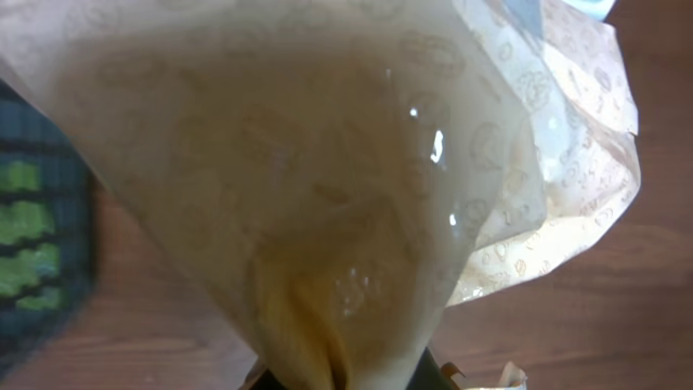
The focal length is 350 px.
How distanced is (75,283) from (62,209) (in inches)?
3.11

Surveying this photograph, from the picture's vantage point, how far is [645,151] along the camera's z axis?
43.3cm

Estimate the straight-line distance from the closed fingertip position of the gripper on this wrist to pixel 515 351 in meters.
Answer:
0.431

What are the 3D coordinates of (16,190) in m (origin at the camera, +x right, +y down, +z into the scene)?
(-0.240, -0.004, 0.253)

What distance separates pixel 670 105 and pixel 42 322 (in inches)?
27.88

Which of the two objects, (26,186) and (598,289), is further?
(598,289)

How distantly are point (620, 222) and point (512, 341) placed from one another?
0.661ft

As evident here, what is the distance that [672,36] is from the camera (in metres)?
0.426

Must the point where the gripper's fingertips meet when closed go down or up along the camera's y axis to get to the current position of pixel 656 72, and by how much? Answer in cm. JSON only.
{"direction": "up", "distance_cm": 18.6}

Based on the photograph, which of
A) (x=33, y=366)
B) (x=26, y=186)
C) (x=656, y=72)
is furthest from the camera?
(x=656, y=72)

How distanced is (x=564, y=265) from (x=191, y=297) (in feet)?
1.469

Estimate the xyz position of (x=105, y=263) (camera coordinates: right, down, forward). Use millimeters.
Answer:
(-266, 74, 383)

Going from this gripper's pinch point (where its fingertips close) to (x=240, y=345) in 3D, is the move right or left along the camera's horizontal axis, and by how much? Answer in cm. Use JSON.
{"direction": "left", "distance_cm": 12.2}

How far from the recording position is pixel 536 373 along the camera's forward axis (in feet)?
1.444

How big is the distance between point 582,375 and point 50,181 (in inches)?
24.41

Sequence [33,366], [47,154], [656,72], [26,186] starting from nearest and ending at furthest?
[26,186] → [47,154] → [33,366] → [656,72]

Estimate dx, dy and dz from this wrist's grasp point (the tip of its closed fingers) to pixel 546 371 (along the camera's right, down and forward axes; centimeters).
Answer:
(25.2, 18.8, 34.6)

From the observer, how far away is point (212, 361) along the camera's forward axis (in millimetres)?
401

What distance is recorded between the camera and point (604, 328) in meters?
0.444

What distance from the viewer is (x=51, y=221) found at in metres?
0.295

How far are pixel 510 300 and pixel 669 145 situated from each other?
0.279 metres

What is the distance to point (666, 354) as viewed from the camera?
45.5 centimetres

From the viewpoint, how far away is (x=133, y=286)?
1.271ft

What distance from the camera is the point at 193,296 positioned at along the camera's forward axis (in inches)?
15.52

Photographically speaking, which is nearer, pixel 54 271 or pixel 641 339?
pixel 54 271

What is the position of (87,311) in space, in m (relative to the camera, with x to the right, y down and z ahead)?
(-0.288, 0.127, 0.384)

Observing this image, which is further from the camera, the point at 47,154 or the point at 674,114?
the point at 674,114
